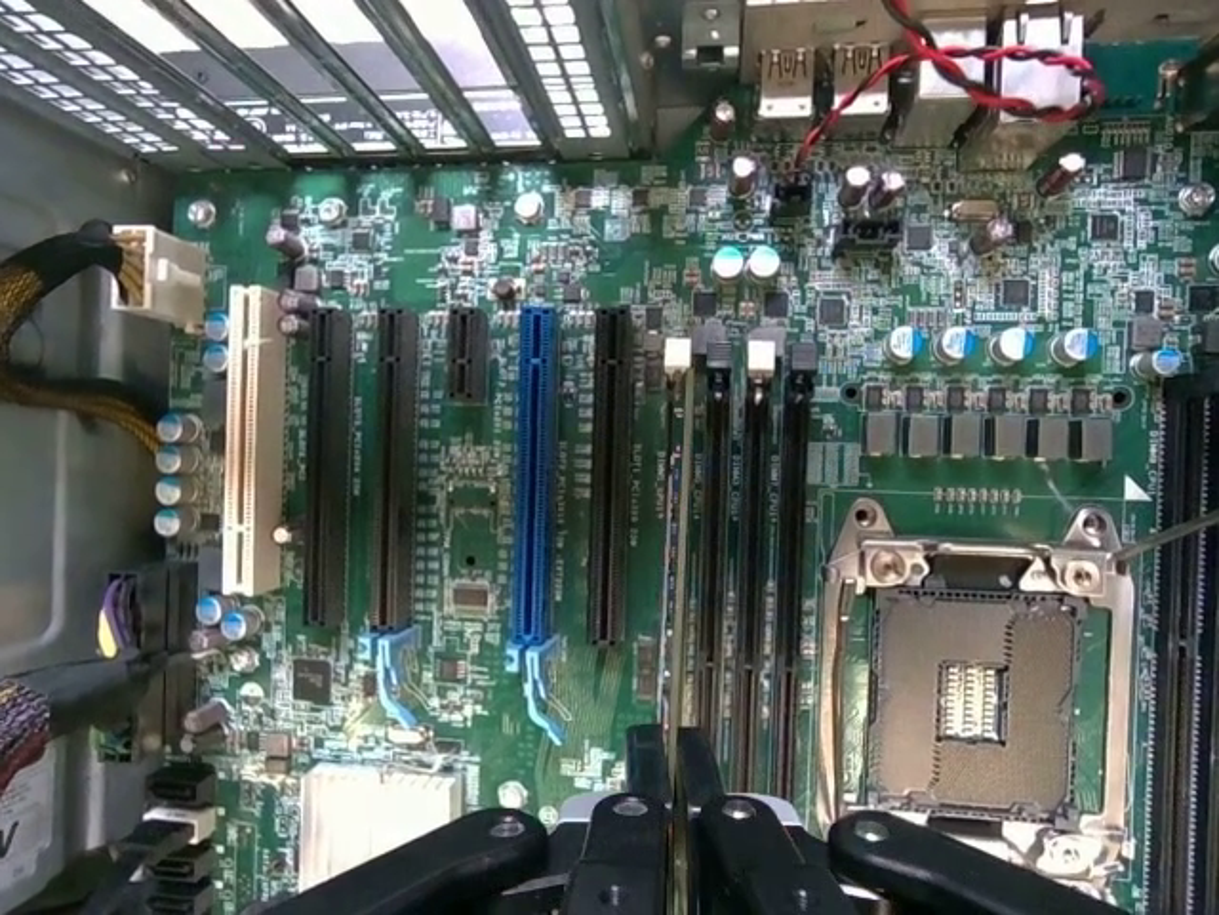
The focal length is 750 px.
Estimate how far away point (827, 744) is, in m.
0.198
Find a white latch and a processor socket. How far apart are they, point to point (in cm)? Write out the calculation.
White latch: at (677, 353), depth ≈ 18.7 cm
Processor socket: at (974, 687), depth ≈ 19.3 cm
Offset in the image plane ≈ 11.6 cm
Depth offset = 19.3 − 18.7 = 0.6 cm
Straight-line distance = √(offset in the image plane² + depth offset²) = √(11.6² + 0.6²) = 11.6 cm
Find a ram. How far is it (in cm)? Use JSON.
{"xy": [677, 553], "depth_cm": 19.8}
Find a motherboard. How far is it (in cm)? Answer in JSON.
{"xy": [458, 534], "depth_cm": 21.4}
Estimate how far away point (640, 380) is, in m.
0.206
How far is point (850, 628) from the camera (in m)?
0.198
